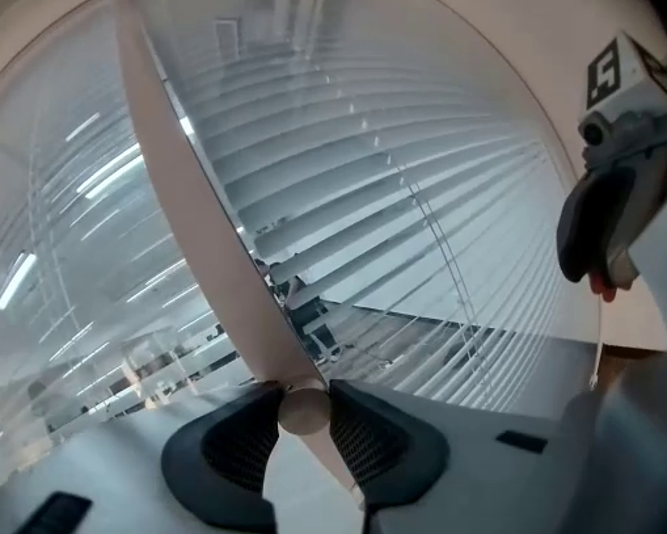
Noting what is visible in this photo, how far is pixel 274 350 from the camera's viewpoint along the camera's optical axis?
0.105 metres

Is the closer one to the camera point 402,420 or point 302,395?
point 402,420

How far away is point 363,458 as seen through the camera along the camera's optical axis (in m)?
0.065

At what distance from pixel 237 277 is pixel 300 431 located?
93 millimetres

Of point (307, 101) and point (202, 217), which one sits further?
point (307, 101)

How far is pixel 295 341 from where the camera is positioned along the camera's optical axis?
10.6cm

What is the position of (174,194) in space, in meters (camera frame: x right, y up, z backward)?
(-0.093, 0.046, -0.094)

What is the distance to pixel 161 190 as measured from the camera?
0.304 ft

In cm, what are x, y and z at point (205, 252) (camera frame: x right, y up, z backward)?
(-7.1, 0.9, -9.6)

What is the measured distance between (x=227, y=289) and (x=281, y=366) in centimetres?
5.5

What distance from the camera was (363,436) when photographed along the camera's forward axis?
68 mm

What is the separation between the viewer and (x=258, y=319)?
10.4 centimetres

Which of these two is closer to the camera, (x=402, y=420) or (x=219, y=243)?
(x=402, y=420)

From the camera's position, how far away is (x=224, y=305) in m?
0.105

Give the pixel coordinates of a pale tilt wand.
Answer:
(599, 344)

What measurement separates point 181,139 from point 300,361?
0.162m

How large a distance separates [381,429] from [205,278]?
115 mm

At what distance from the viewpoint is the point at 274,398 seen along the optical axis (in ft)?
0.276
